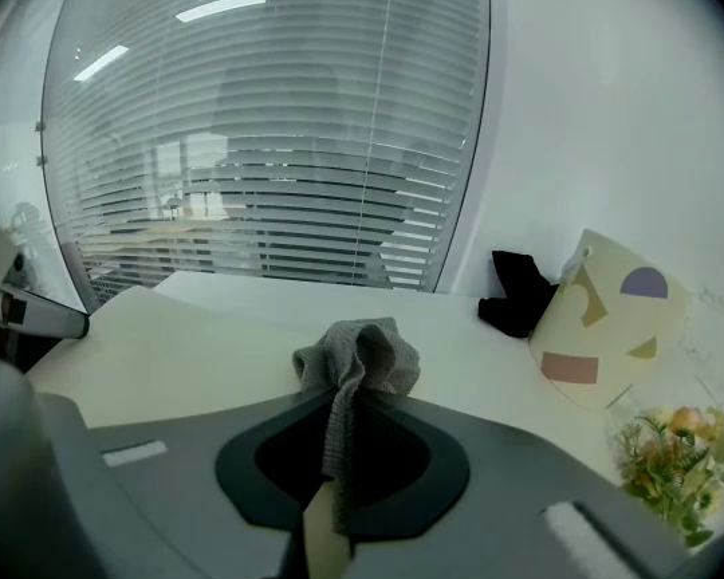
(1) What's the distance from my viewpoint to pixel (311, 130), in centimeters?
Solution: 24.9 centimeters
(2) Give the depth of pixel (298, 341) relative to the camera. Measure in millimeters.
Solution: 220 millimeters
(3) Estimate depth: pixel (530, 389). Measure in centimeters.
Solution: 19.2 centimeters
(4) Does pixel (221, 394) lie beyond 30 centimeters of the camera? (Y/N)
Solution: N
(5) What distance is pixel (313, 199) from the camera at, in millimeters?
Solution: 305 millimeters
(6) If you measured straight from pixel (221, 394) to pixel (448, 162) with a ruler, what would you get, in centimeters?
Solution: 41.9 centimeters
